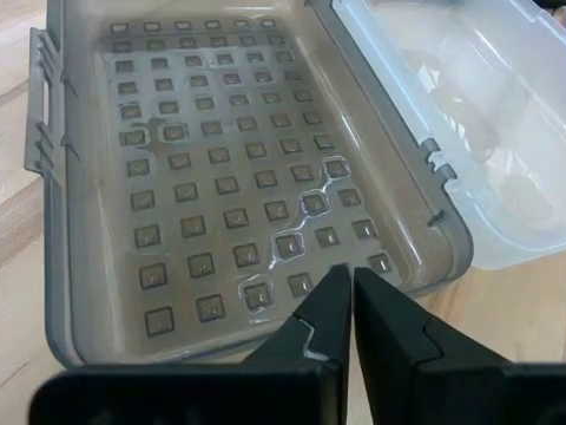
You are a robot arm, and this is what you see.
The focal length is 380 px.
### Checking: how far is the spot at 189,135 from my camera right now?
The spot at 189,135 sits about 17.8 centimetres away.

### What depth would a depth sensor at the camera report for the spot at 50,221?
That's 13.2 centimetres.

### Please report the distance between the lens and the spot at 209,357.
12.1 centimetres from the camera.

